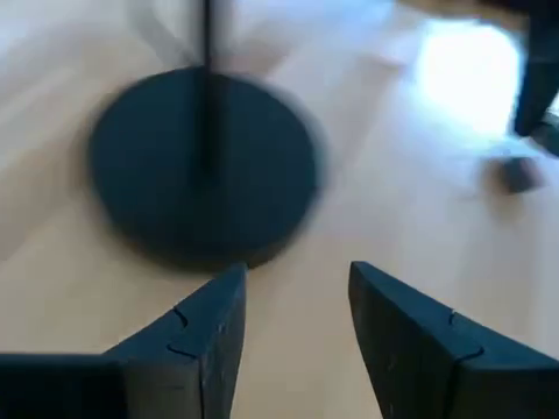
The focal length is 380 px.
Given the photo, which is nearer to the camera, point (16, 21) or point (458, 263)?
point (458, 263)

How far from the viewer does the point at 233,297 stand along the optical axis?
8.2 cm

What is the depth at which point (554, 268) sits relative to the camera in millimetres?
264

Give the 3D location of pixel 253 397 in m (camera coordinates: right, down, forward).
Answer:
(-0.013, 0.093, 0.185)

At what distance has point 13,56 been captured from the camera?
0.28 metres

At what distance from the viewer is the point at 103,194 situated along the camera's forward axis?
20.0 cm

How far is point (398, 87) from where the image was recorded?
0.35 meters

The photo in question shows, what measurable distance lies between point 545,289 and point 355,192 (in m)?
0.14

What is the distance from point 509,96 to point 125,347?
412 mm

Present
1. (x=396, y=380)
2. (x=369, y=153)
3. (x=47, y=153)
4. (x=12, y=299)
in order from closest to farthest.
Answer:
(x=396, y=380) → (x=12, y=299) → (x=47, y=153) → (x=369, y=153)

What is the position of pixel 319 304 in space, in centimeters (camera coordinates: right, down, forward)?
(2.3, 5.5, 21.9)

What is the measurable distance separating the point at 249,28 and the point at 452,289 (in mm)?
286

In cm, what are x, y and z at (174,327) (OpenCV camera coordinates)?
(-1.9, 2.1, 6.6)

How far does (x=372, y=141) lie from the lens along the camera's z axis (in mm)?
301

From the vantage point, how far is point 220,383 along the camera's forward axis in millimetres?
74

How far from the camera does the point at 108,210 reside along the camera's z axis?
19.6 centimetres

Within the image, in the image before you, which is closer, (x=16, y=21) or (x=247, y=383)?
(x=247, y=383)

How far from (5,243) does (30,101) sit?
0.389ft

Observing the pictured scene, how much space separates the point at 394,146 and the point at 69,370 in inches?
11.71

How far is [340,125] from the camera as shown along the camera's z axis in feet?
1.00

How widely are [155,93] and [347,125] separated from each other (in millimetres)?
149

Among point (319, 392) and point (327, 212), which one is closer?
point (319, 392)

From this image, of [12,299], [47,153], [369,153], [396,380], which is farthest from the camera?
[369,153]
